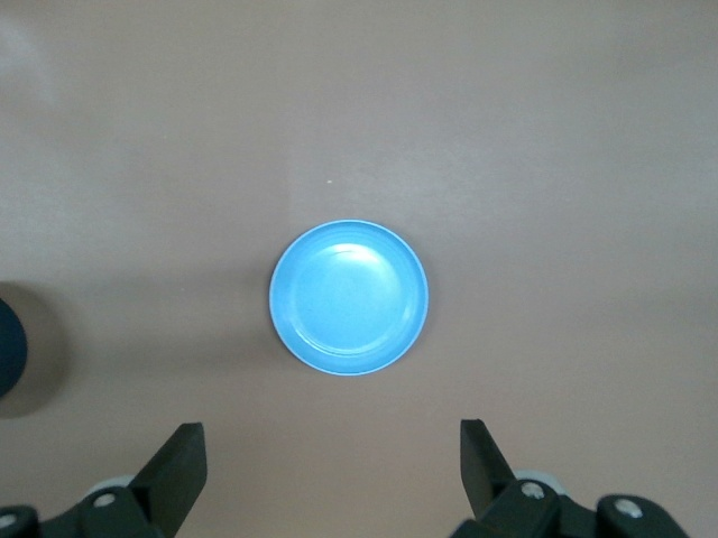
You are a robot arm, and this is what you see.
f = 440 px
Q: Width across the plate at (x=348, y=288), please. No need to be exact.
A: around 20 centimeters
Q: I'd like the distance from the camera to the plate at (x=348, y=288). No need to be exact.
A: around 55 centimeters
